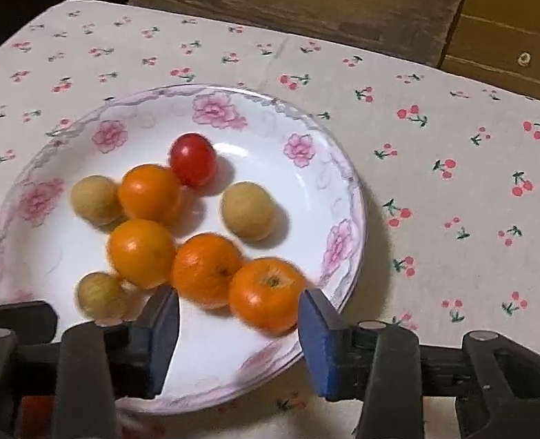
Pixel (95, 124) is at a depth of 11.1 in.
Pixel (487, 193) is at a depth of 10.6 in.
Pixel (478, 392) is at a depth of 2.9 in.
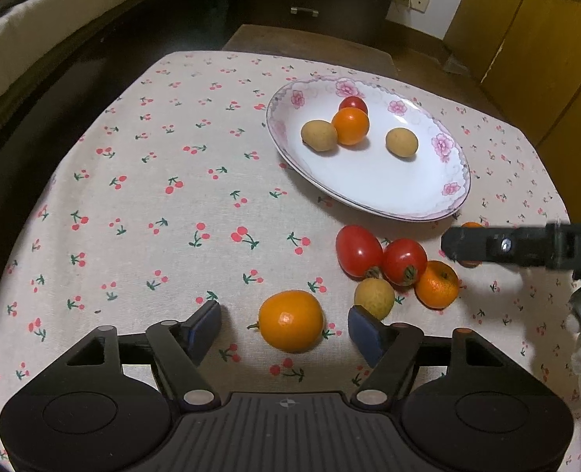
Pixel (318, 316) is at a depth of 5.9 in.
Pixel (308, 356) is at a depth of 6.3 in.
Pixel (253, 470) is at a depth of 1.5 in.
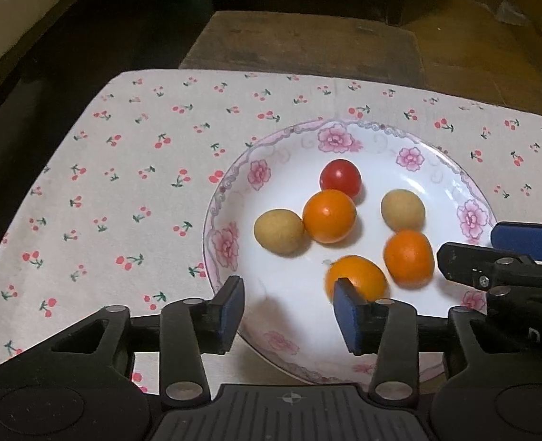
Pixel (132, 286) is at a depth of 8.5 in.
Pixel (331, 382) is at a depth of 6.1 in.
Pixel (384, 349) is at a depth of 3.0 in.
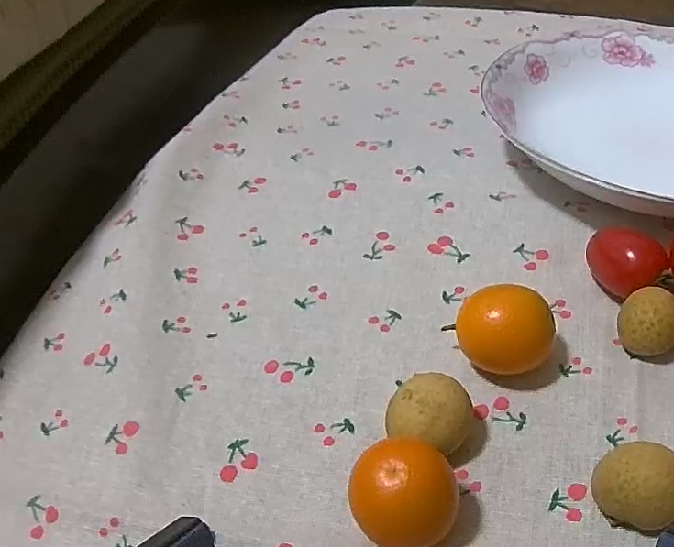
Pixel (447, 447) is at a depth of 8.3 in.
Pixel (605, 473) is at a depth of 7.5 in.
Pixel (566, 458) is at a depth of 8.5 in.
